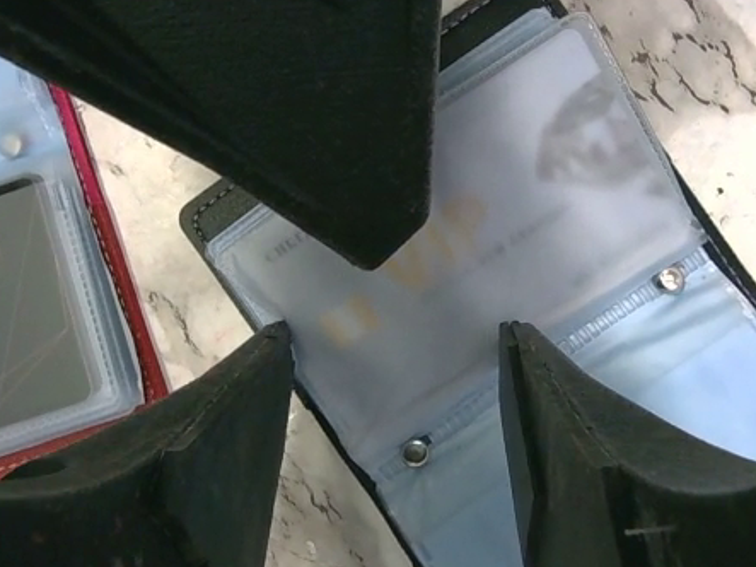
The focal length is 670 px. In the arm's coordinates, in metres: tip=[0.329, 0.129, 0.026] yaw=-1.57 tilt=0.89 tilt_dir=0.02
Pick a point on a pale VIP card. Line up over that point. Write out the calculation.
Pale VIP card: pixel (558, 204)
Going straight down, the gripper lands at: (405, 338)
Gap right in the picture ≈ 0.035 m
Gap up in the picture ≈ 0.030 m
Picture right, in the arm's axes = (cos(yaw), sin(yaw)) = (cos(-1.57), sin(-1.57)) = (0.001, -1.000)
Picture up, in the arm's axes = (-sin(yaw), cos(yaw)) = (1.000, 0.001)
Move = gap right × picture right + gap up × picture up = 0.035 × (0.001, -1.000) + 0.030 × (1.000, 0.001) = (0.030, -0.035) m
New position = tip + move = (0.329, 0.129) + (0.030, -0.035) = (0.359, 0.094) m
Distance to move = √(0.030² + (-0.035)²) = 0.046 m
Lined up before the move (within 0.02 m)? 0.046 ≥ 0.02, so no
